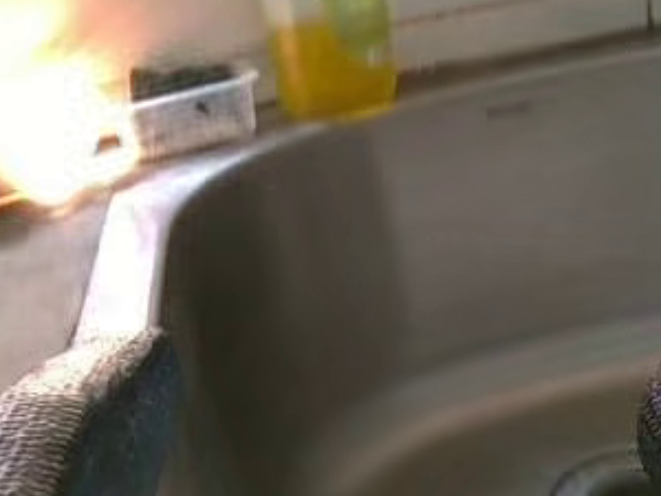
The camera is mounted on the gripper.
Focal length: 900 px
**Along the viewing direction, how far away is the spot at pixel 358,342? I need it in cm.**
Close to 51 centimeters.

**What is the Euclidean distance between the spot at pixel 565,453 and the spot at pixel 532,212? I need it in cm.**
Close to 14 centimeters.

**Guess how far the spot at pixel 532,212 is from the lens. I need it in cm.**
Approximately 54 centimeters.

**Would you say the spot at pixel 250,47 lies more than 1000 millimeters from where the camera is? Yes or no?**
No.

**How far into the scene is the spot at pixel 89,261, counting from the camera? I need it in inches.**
I'd estimate 14 inches.

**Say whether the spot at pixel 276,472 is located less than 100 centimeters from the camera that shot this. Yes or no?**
Yes.

